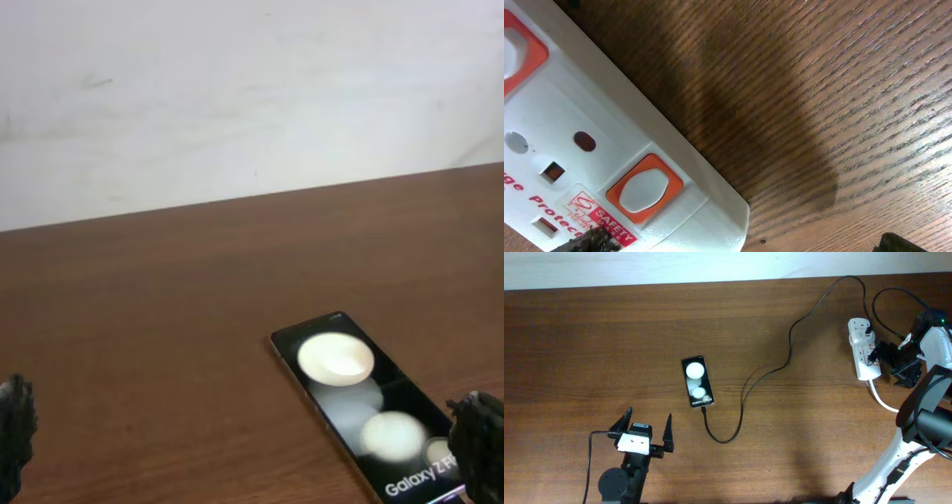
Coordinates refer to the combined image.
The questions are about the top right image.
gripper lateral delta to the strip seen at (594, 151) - 5 cm to the left
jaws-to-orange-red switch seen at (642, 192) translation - 3 cm to the left, then 2 cm up, then 0 cm forward
